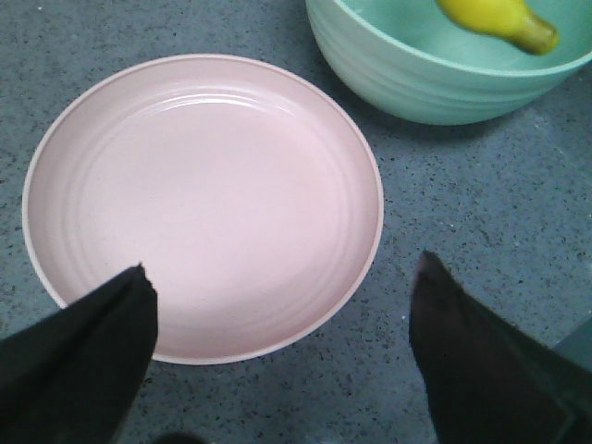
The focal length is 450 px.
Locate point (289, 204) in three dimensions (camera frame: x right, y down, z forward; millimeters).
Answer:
(-5, 2, 282)

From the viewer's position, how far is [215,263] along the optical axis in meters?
0.26

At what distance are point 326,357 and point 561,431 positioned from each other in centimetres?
18.9

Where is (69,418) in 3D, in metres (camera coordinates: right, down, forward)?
(-0.037, 0.036, 0.075)

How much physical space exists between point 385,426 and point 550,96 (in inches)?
11.32

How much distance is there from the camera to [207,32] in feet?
1.16

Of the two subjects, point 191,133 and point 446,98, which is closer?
point 446,98

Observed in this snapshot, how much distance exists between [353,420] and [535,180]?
0.21 metres

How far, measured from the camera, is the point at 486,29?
33.6 cm

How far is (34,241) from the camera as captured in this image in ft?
0.75

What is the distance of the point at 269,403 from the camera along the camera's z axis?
0.23 metres

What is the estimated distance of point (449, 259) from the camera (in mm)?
283

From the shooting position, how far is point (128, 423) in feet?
0.71

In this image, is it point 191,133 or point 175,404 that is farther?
point 191,133

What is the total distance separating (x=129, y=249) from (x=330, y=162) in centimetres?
13.2

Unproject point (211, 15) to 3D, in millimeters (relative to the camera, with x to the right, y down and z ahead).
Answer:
(-68, -148, 364)

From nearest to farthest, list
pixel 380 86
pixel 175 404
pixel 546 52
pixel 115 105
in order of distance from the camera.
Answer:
1. pixel 175 404
2. pixel 380 86
3. pixel 115 105
4. pixel 546 52

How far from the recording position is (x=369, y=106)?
1.101 ft

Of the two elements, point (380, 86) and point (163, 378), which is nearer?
point (163, 378)

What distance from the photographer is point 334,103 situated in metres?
0.30

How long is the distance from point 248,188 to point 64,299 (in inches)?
4.66

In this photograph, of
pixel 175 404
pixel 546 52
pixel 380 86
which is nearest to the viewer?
pixel 175 404

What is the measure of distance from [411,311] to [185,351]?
0.453ft
